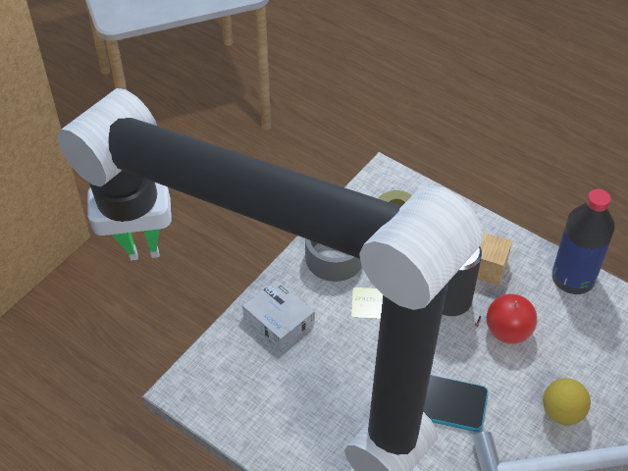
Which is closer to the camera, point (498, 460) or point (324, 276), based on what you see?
point (498, 460)

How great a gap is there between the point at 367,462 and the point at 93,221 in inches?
17.11

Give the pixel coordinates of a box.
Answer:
(279,314)

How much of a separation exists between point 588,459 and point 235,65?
2001 millimetres

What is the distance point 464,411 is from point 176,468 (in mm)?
1025

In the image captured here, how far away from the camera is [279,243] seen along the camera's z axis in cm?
266.0

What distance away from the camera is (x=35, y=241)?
2.486 meters

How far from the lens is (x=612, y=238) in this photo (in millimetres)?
2669

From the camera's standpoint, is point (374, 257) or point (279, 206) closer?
point (374, 257)

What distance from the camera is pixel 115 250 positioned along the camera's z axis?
2647mm

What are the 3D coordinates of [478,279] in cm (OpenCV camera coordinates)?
(25.0, 6.6, 156.9)

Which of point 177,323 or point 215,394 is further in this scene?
point 177,323

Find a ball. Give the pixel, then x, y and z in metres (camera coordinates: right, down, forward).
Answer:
[566, 401], at (0.335, 0.221, 1.370)

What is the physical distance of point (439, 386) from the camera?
1.443 m

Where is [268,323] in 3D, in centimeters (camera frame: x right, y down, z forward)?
(-6.6, 12.6, 148.6)

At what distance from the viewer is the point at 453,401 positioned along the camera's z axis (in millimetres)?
1427

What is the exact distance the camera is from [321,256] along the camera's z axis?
1.536m

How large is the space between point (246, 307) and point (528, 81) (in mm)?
1791

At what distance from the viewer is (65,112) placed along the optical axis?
9.723 feet
